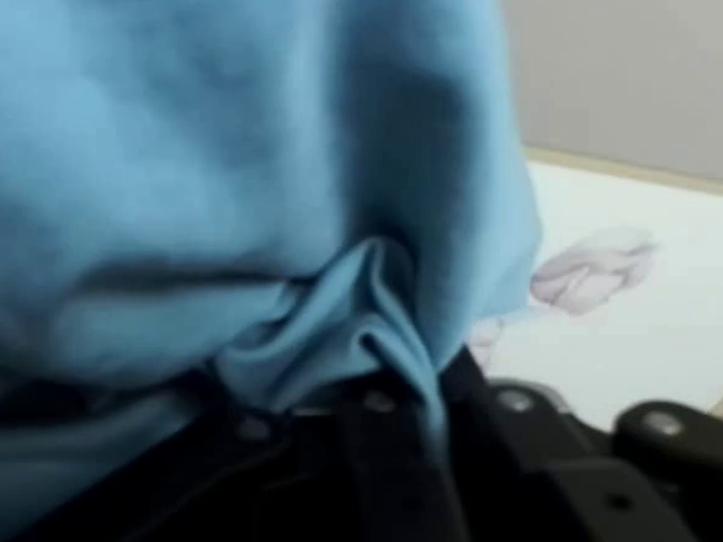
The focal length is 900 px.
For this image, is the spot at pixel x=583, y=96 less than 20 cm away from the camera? nope
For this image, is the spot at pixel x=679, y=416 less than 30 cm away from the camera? yep
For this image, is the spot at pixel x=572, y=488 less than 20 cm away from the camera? yep
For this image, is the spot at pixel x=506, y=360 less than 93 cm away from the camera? yep
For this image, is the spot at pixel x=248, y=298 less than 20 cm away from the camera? yep
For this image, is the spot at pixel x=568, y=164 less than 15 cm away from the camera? nope
